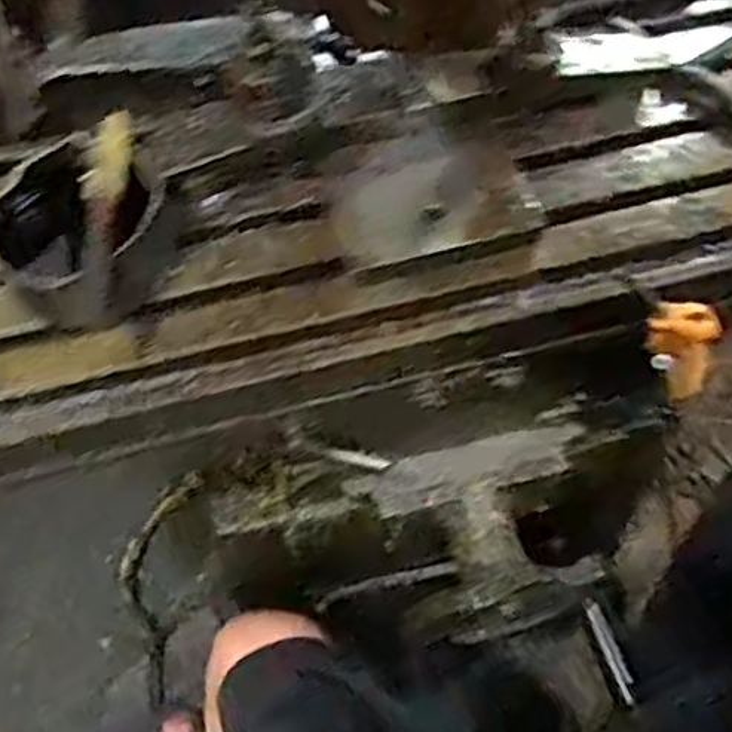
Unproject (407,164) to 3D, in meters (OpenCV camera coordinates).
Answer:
(0.027, -0.135, 0.592)

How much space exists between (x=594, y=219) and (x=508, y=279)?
7.4 centimetres

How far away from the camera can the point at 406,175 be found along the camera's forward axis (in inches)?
23.24

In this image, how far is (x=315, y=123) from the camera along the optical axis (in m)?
0.58

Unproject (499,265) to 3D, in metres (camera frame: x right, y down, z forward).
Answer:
(0.088, -0.067, 0.590)

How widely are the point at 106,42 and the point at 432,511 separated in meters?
0.43

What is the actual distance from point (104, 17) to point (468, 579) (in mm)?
537

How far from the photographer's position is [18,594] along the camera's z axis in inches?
52.31

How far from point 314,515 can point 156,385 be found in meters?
0.20

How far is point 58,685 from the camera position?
1307mm

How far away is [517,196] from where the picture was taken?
0.60 m

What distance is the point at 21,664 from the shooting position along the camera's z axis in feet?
4.29

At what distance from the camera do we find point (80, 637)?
133.4 cm

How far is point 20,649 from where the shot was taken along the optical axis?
4.310 feet

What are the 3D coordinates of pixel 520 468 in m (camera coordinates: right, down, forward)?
(0.119, 0.079, 0.698)

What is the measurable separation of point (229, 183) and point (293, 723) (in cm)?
37.7

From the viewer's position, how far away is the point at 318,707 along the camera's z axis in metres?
0.65
